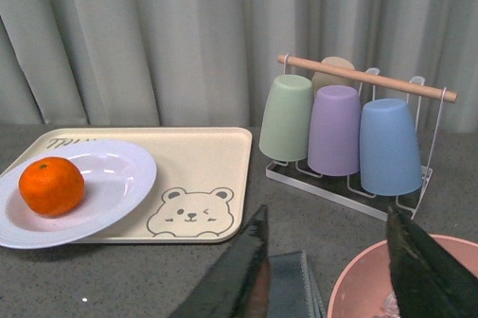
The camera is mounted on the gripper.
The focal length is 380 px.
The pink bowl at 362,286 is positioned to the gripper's right.
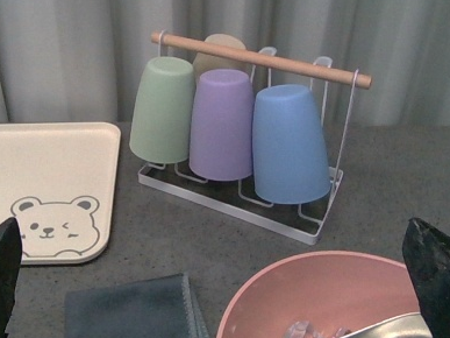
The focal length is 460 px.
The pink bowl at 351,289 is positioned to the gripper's right.
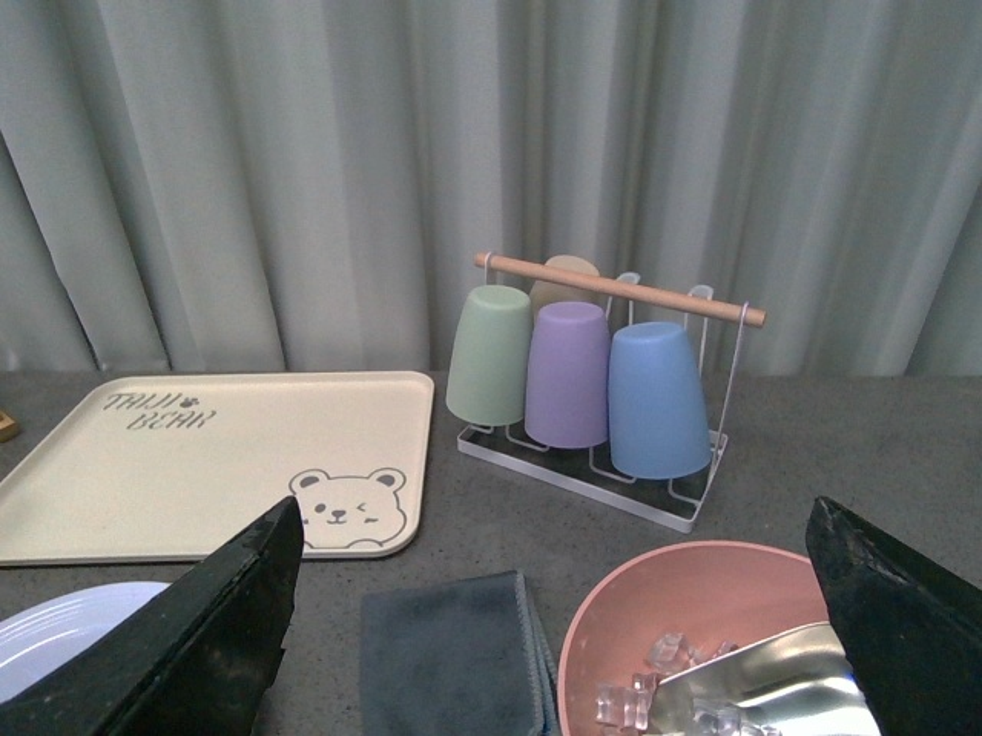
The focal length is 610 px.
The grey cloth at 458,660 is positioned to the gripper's left.
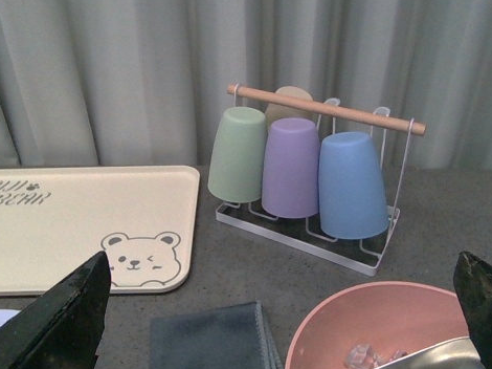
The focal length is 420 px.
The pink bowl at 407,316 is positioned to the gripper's right.
